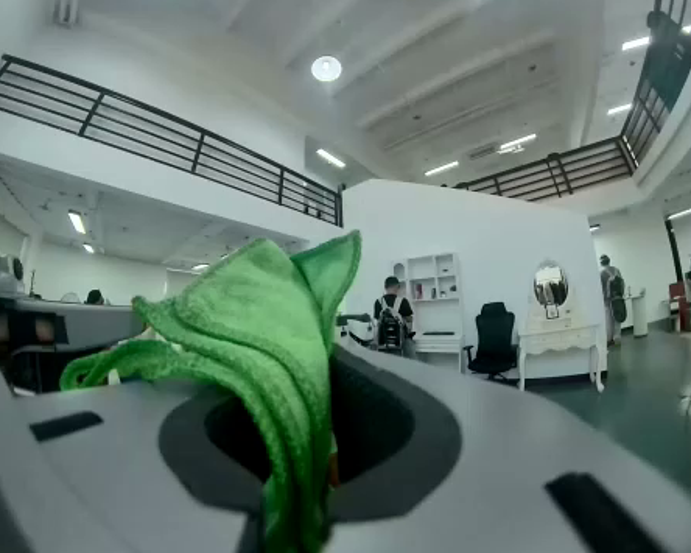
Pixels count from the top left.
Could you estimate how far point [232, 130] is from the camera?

approximately 2958 millimetres

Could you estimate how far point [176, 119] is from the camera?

approximately 2107 millimetres

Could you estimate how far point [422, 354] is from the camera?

approximately 3244 millimetres

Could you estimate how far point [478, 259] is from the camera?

approximately 2991 millimetres

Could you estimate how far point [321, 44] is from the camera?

approximately 3097 millimetres

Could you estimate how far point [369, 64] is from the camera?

approximately 3594 millimetres

